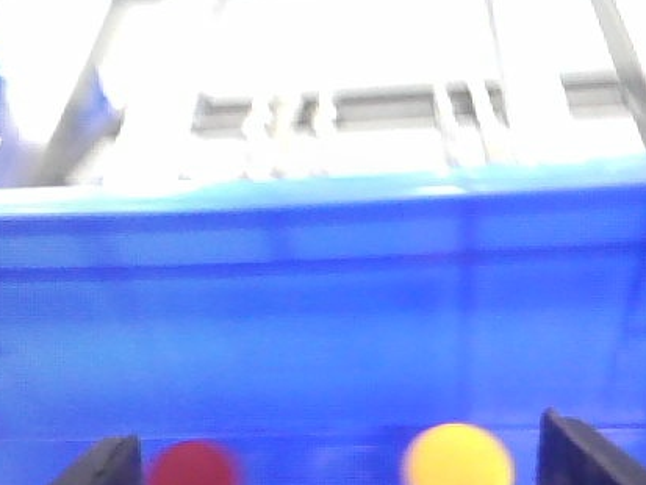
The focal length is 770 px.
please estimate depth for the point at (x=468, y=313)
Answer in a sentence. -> The point at (x=468, y=313) lies at roughly 31.2 centimetres from the camera.
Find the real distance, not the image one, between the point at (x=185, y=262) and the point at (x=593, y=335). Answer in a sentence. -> A string stretched from the point at (x=185, y=262) to the point at (x=593, y=335) would measure 16.9 centimetres.
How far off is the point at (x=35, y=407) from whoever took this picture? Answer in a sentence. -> Seen from the camera, the point at (x=35, y=407) lies at a depth of 37.5 centimetres.
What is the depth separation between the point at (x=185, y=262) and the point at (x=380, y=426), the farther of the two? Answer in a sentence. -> The depth gap between the point at (x=185, y=262) and the farther point at (x=380, y=426) is 8.0 centimetres.
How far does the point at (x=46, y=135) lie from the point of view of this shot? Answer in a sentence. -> The camera sees the point at (x=46, y=135) at a depth of 58.4 centimetres.
